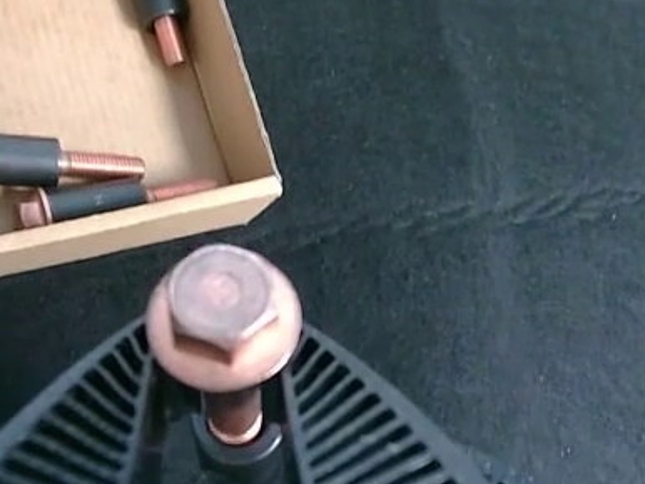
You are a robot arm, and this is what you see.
Depth of the surface at <149, 20> minus depth of the bolt @ <226, 311>, in inches? A rough figure will do. Leave out the unit. 8
The surface at <234, 181> closer than 20 inches to the lens? True or false? True
Is the surface at <635, 421> further back in the scene than the surface at <338, 441>? True or false? True
31 inches — is the surface at <547, 359> closer than that to the camera? True or false? True
Depth reading at the surface at <345, 69>, in inches? A rough figure will do. Leave out the unit. 14
How far does the camera sit from the surface at <269, 17>, in inches? A rough figure will do. Leave out the unit. 14
How far is the bolt @ <226, 311> away from the surface at <547, 359>, in inches? A rough figure will do. Leave out the unit. 10
